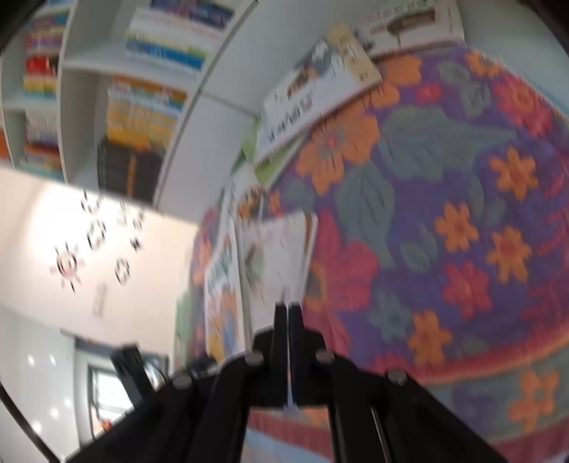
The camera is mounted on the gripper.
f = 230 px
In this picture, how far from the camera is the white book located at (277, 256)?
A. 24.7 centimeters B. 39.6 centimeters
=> A. 24.7 centimeters
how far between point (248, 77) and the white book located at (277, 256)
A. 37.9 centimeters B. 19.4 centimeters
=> A. 37.9 centimeters
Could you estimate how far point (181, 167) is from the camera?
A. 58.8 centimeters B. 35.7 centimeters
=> A. 58.8 centimeters
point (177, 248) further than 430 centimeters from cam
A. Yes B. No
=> B. No
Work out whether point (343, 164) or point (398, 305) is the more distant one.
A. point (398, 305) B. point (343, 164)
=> B. point (343, 164)
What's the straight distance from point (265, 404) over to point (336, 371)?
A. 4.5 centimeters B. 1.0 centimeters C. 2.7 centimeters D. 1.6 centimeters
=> C. 2.7 centimeters
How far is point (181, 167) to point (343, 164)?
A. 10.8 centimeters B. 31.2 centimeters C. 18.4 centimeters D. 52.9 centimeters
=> D. 52.9 centimeters
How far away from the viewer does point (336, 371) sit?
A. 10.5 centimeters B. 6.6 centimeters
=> B. 6.6 centimeters
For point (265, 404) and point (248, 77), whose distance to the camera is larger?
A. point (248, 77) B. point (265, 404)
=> A. point (248, 77)
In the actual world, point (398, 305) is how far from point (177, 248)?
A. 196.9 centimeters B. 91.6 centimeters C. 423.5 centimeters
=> A. 196.9 centimeters
